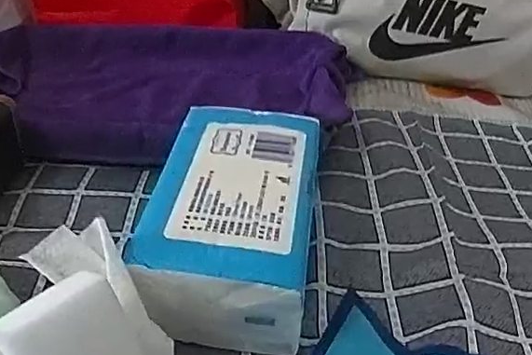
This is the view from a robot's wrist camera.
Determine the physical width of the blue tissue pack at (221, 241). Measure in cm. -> roughly 8.8 cm
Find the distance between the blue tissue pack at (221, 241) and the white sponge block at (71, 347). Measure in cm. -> roughly 9.7 cm
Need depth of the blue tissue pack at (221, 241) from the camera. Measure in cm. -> roughly 28.3 cm
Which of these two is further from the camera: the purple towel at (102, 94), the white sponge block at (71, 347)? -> the purple towel
